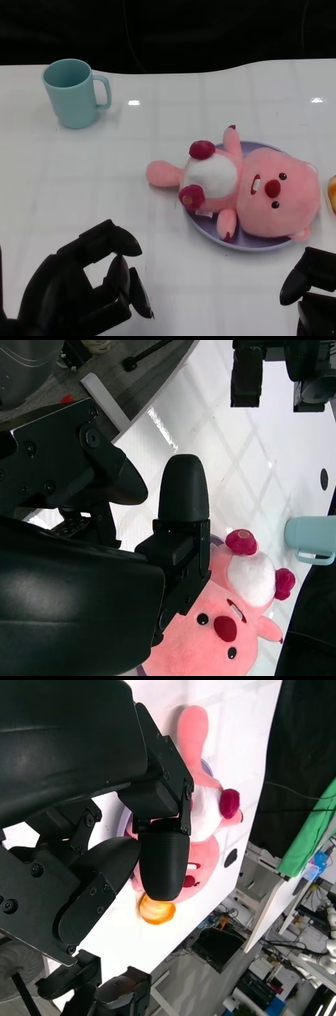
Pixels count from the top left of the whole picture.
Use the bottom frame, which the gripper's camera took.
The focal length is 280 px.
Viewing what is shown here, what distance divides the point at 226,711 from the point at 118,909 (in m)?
0.35

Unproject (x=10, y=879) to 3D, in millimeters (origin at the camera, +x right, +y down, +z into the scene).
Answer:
(-44, 9, 75)

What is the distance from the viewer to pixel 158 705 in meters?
0.31

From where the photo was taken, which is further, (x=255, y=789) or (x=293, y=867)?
(x=293, y=867)

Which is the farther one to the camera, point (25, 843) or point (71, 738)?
point (25, 843)

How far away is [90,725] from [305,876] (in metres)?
1.57

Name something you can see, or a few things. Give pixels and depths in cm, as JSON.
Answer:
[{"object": "doll", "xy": [204, 813], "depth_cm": 30.3}]

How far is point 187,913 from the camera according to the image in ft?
2.36

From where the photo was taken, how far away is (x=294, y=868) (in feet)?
3.44

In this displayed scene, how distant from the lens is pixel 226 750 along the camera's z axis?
0.47m

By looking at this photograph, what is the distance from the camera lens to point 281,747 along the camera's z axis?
0.86m

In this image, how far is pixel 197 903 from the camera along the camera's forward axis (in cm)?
73.5

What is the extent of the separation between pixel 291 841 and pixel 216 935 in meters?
2.16

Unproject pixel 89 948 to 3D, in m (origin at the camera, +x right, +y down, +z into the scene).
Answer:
(-0.129, 0.164, 0.445)

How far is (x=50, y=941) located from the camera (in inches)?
3.40

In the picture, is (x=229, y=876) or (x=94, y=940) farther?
(x=229, y=876)

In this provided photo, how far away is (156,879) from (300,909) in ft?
10.23

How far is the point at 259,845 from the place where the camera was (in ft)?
3.62
